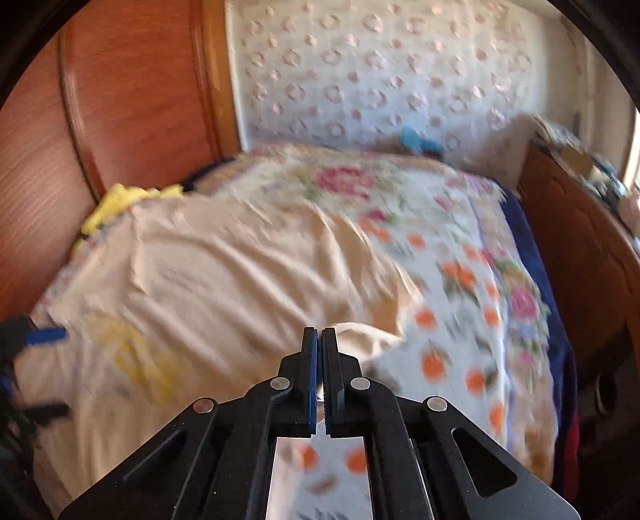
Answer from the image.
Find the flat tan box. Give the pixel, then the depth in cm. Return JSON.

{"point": null, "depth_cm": null}

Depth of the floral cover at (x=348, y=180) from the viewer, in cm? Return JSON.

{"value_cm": 93.8}

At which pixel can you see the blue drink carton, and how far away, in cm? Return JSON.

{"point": null, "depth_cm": null}

